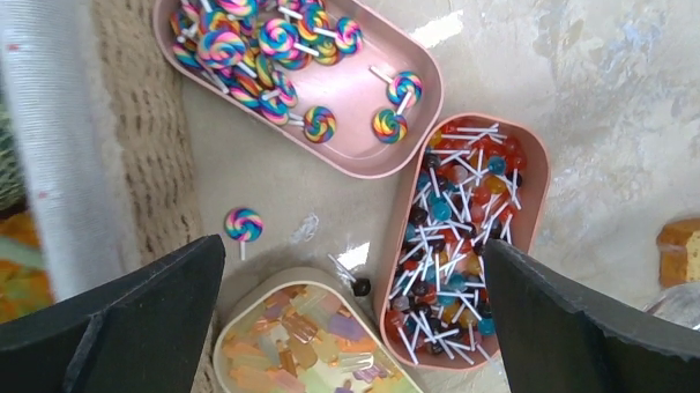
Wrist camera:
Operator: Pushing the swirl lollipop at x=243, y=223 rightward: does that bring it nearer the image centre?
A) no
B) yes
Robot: B
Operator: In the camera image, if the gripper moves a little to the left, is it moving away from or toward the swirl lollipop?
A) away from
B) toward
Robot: B
